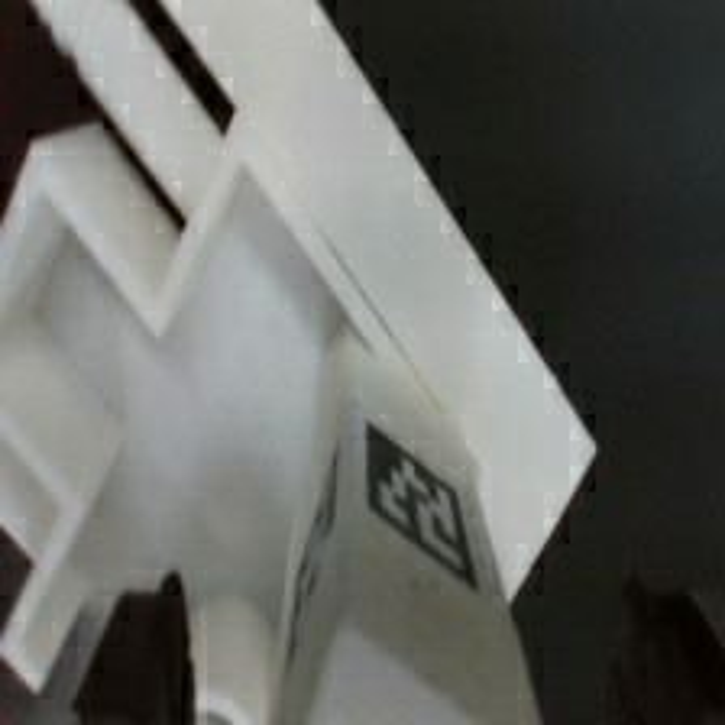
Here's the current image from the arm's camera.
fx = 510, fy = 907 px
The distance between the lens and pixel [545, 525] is 13 cm.
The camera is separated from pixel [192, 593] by 16 cm.
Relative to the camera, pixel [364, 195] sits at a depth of 11 cm.
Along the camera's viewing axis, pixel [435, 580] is 8 cm out.
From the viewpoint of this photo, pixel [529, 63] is 13 cm away.
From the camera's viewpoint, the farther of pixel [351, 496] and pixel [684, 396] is pixel [684, 396].
